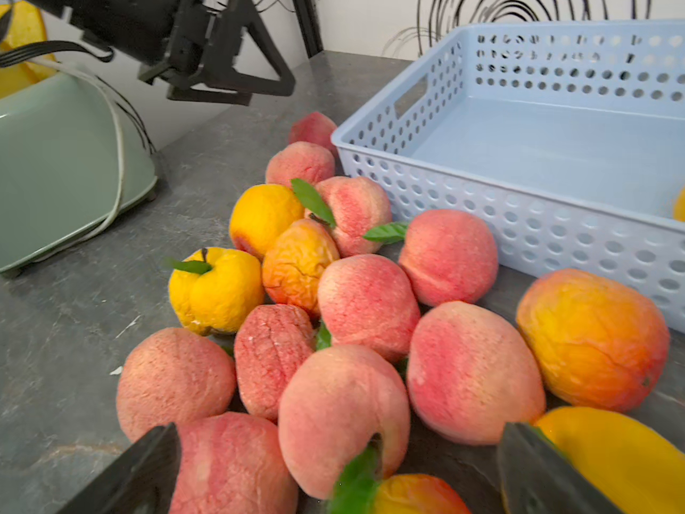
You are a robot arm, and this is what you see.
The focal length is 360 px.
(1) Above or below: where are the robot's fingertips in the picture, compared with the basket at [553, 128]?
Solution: In the picture, the robot's fingertips are below the basket at [553, 128].
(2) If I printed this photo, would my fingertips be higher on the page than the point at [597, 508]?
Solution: Yes.
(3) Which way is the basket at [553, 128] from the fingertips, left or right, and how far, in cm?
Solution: Lining my fingers up with the basket at [553, 128] takes a sideways move of 22.3 cm to the right.
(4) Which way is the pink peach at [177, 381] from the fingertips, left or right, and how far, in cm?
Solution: Lining my fingers up with the pink peach at [177, 381] takes a sideways move of 9.8 cm to the left.
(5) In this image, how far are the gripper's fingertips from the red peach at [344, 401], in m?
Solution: Right now, the red peach at [344, 401] is 0.071 m from the gripper tips.
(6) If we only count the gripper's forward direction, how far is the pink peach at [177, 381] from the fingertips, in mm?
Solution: The approach depth from the fingertips to the pink peach at [177, 381] is about 92 mm.
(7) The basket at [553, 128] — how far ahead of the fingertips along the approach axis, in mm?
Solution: For the fingertips to be even with the basket at [553, 128], the arm must advance 324 mm.
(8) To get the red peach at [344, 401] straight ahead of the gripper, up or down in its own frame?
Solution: In the gripper's frame, pointing straight at the red peach at [344, 401] requires the gripper to move down.
